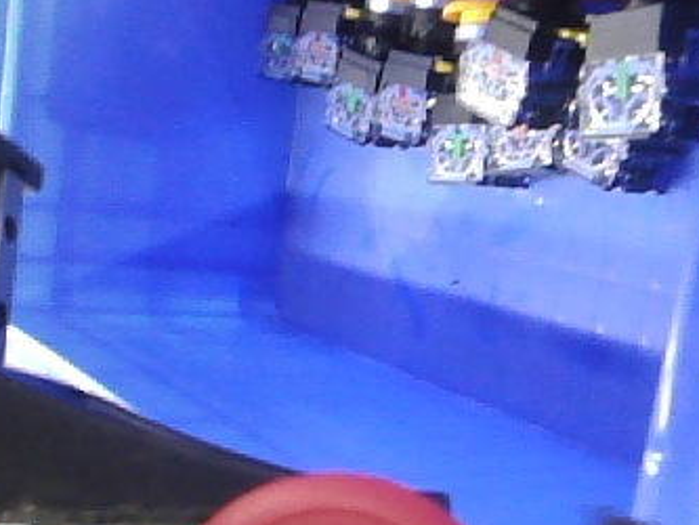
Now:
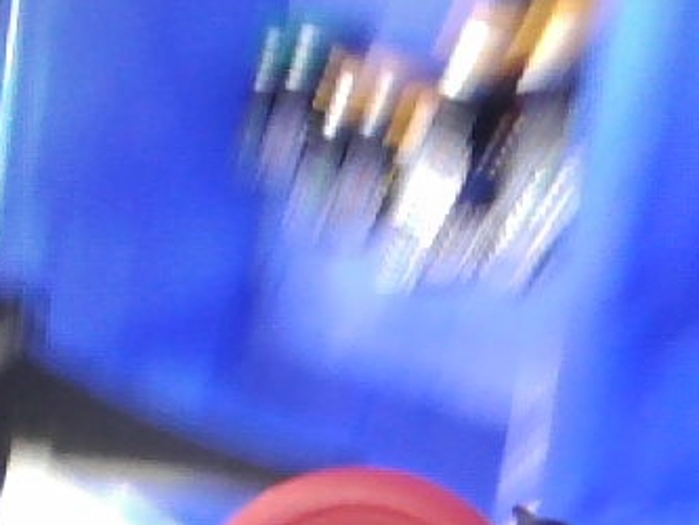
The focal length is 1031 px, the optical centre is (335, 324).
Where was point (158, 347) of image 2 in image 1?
[190, 258]
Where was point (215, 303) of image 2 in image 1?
[250, 210]
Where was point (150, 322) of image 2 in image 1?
[181, 230]
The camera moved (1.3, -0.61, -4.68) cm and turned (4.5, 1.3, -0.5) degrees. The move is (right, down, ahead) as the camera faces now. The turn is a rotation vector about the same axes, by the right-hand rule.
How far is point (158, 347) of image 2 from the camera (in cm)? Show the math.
Match in image 1: (190, 258)
Lens distortion: small
Corrected for the turn = (190, 258) rotated by (-4.5, -1.3, 0.5) degrees = (167, 338)
Disparity in x = 167 - 158 = 9 px, too small to triangulate
Depth by eye: about 61.9 cm
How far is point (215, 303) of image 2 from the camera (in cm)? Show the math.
Match in image 1: (250, 210)
Lens distortion: small
Corrected for the turn = (250, 210) rotated by (-4.5, -1.3, 0.5) degrees = (228, 290)
Disparity in x = 228 - 215 = 13 px
Pixels from centre = 228 - 335 = -107 px
Depth = (focal length * move right - pixels from centre * move ahead) / disparity = (1031 * 1.3 - (-107) * (-4.68)) / 13 = (1340.3 - 500.76) / 13 = 839.54 / 13 = 64.6 cm
